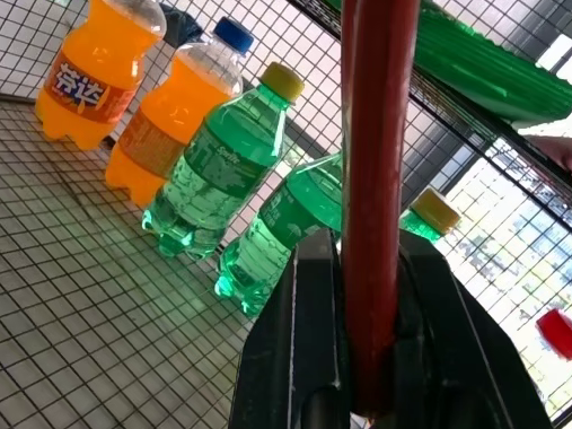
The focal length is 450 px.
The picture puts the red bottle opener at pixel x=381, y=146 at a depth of 5.7 centimetres.
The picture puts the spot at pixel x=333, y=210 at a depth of 30.8 centimetres.
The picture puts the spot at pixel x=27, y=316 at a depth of 23.0 centimetres.
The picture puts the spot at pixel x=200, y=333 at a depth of 30.2 centimetres.
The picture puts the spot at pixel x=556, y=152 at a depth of 14.3 centimetres.
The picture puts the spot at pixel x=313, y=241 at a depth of 8.3 centimetres.
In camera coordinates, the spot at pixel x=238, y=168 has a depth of 31.2 centimetres.
